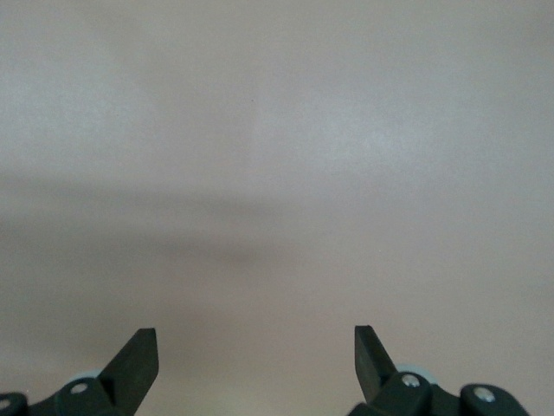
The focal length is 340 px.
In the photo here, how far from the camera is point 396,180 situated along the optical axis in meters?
0.58

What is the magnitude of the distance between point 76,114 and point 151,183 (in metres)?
0.18

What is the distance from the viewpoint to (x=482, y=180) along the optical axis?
0.57 m

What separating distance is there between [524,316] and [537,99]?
38.2 centimetres

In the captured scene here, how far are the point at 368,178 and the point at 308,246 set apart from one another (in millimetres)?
162

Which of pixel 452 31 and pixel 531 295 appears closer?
pixel 452 31

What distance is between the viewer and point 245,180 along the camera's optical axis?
0.60 m

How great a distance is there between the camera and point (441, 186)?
580 millimetres

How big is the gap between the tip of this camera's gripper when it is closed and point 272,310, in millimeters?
490

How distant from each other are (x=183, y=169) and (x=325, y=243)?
288 mm

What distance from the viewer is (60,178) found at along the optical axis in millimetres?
614

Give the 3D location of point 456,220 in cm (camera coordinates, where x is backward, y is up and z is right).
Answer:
(-58.7, -2.0, 31.2)

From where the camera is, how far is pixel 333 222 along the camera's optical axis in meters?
0.60

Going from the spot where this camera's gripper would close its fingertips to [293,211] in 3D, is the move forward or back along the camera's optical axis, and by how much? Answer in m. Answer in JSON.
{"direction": "forward", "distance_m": 0.443}

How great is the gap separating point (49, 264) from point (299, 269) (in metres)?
0.48

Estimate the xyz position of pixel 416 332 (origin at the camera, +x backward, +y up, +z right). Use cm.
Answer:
(-62.4, -23.1, 25.8)

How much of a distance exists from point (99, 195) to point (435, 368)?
0.71 meters

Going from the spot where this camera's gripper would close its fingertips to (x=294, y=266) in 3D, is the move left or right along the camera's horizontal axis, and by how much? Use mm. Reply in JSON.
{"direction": "right", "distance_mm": 40}

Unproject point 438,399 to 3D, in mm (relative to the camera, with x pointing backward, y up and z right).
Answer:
(-102, -58, 49)

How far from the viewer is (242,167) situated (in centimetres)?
59.9

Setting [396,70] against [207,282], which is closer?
[396,70]

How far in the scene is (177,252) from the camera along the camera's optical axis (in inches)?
24.80

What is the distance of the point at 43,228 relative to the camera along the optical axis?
628mm

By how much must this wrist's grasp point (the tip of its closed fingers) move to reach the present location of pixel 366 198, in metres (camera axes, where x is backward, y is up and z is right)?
(-0.429, 0.080, 0.165)

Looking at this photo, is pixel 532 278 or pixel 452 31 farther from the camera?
pixel 532 278
